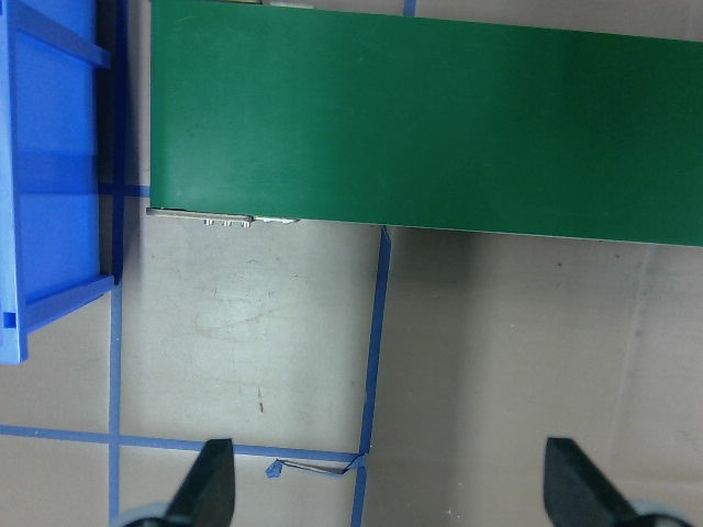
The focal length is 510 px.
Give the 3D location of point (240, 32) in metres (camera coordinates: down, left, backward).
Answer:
(-0.168, 0.082, -0.365)

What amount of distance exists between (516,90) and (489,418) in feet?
0.98

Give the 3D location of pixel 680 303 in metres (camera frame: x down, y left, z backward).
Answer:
(0.035, -0.304, -0.474)

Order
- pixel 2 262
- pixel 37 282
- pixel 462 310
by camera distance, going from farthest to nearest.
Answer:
pixel 462 310, pixel 37 282, pixel 2 262

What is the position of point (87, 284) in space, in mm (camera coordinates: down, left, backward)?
(16, 220, -419)

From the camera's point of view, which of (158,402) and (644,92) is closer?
(644,92)

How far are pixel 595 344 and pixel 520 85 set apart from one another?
254 millimetres

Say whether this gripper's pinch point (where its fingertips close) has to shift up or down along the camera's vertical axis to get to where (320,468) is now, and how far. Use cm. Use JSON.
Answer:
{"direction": "down", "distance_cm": 13.9}

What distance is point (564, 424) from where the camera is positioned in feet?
1.61

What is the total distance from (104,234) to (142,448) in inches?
8.19

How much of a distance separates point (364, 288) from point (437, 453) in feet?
0.59

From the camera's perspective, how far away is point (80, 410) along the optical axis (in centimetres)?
48.3

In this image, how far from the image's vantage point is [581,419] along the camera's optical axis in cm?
49.1

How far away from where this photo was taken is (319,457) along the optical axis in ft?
1.61

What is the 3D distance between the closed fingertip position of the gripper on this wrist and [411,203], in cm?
25.2

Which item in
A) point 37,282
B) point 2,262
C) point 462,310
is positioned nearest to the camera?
point 2,262

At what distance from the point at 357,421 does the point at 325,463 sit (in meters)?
0.05

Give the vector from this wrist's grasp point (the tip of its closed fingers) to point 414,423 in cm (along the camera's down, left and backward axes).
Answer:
(9.4, -4.5, -32.9)

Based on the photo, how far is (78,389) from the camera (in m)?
0.48

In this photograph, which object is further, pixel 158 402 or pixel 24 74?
pixel 158 402

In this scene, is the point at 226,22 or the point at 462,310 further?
the point at 462,310

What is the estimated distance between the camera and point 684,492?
504mm

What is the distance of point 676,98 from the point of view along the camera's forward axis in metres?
0.38

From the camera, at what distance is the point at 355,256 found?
46.3 centimetres

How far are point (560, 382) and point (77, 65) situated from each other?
49.8 centimetres

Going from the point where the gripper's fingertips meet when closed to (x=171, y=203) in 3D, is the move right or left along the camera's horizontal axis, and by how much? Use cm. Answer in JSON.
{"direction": "left", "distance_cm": 15.0}

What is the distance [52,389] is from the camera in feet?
1.57
